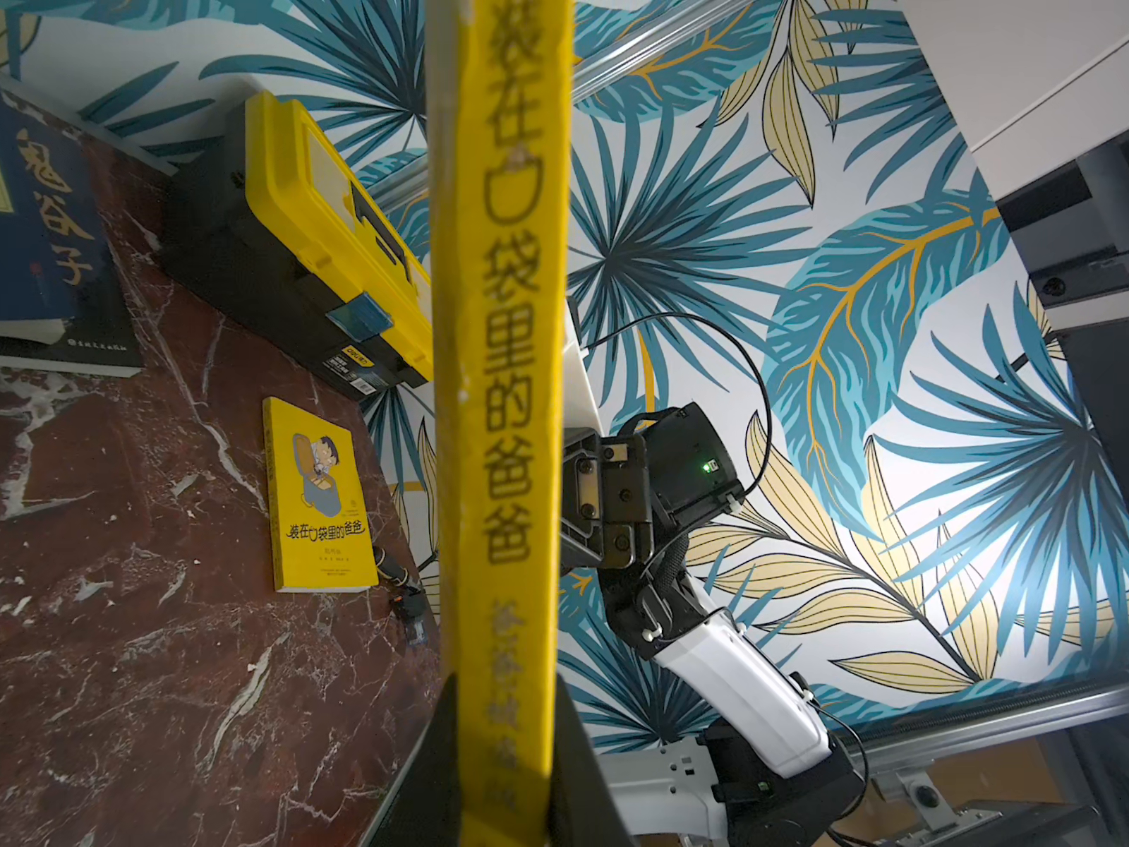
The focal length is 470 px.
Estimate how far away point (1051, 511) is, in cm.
62.8
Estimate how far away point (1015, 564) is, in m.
0.640
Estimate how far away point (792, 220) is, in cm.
68.8
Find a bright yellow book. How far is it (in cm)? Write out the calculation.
Location: (318, 519)
Endpoints: (311, 414), (327, 591)
Apparent span = √((327 − 311)² + (591 − 414)²) = 178 px
Actual span ≈ 21.2 cm
Distance from the camera = focal length × actual span / apparent span = 470 × 21.2 / 178 = 56.0 cm
